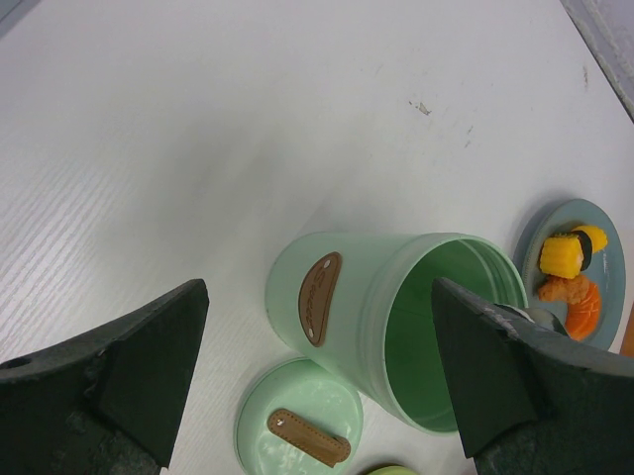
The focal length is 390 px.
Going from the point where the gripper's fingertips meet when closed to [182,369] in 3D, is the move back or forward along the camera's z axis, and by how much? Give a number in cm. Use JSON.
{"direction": "back", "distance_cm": 2.7}

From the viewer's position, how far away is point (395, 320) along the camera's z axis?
0.289 m

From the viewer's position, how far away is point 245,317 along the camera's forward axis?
0.299 m

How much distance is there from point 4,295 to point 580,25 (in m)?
0.668

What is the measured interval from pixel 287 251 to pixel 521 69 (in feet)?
1.188

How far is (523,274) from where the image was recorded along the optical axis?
17.22 inches

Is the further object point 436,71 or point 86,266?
point 436,71

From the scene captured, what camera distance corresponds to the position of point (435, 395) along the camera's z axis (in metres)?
0.223

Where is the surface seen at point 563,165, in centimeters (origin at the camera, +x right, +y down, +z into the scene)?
(30.5, -9.0, 48.7)

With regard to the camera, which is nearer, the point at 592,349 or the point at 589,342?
the point at 592,349

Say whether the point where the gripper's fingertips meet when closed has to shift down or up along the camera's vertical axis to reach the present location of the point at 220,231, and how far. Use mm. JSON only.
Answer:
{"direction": "up", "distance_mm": 23}

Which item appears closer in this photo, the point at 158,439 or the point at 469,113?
the point at 158,439

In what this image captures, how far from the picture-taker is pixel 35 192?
0.236 m

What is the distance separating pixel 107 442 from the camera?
0.265ft

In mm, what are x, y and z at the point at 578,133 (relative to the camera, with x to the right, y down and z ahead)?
(334, -136, 502)

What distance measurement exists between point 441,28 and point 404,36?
0.051 metres

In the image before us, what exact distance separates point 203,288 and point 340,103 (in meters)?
0.239

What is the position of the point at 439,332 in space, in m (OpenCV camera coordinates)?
(0.042, 0.034, 0.138)

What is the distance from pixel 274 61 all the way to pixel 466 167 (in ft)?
0.736

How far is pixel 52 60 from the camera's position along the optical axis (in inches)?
9.40

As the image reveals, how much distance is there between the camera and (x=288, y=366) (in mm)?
309

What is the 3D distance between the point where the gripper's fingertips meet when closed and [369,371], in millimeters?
59

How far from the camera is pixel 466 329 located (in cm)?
11.1

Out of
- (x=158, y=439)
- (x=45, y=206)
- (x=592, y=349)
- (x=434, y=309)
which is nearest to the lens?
(x=592, y=349)

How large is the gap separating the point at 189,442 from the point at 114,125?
0.759ft

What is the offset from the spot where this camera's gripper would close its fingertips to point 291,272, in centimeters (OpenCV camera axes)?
(-1.9, 0.5, 11.5)

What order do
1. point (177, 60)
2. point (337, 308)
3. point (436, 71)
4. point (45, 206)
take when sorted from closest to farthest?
point (337, 308), point (45, 206), point (177, 60), point (436, 71)
